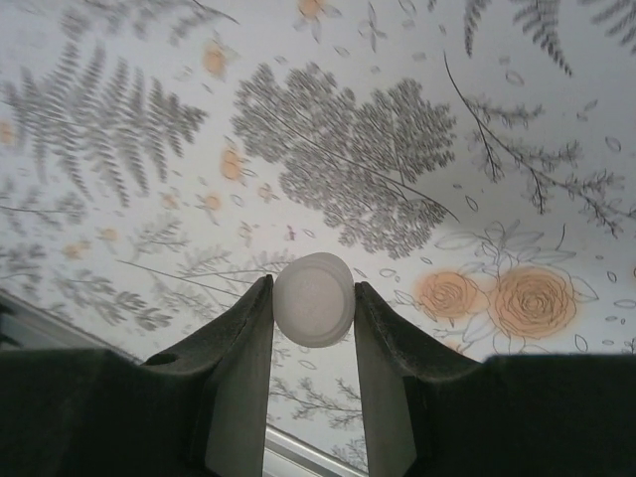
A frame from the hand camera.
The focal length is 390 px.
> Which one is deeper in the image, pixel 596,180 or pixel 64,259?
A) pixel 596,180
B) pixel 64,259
B)
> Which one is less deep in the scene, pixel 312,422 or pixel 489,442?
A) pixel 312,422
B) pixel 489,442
B)
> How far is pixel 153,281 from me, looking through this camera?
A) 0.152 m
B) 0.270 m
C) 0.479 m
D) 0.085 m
B)
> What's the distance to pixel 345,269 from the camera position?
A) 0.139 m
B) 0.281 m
A)
